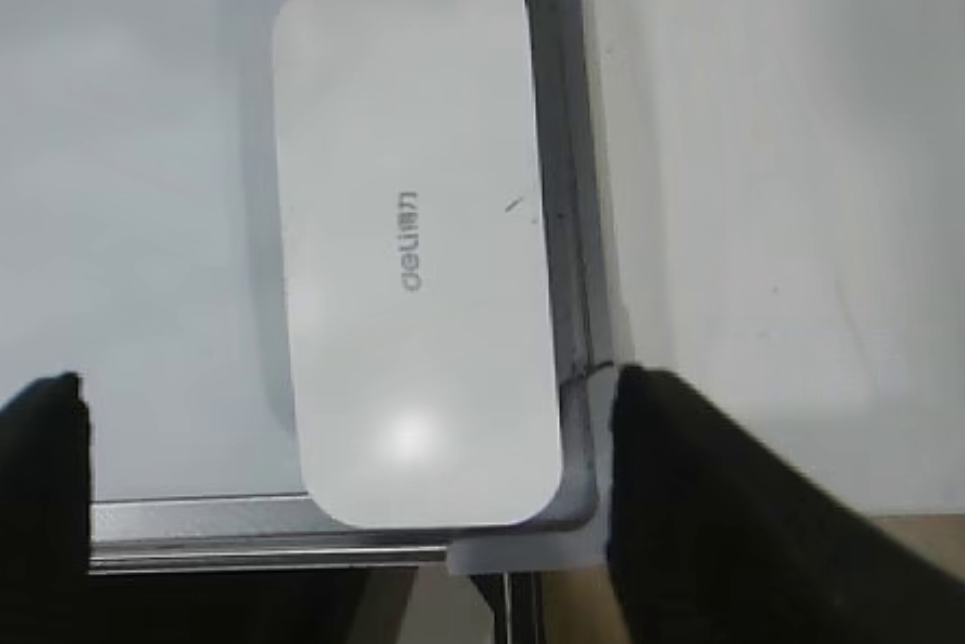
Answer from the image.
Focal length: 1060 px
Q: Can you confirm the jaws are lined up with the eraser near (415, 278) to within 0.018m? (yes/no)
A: No.
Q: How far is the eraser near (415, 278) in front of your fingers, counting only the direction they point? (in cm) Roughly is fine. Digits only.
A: 12
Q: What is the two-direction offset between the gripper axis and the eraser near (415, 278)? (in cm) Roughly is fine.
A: right: 2 and down: 4
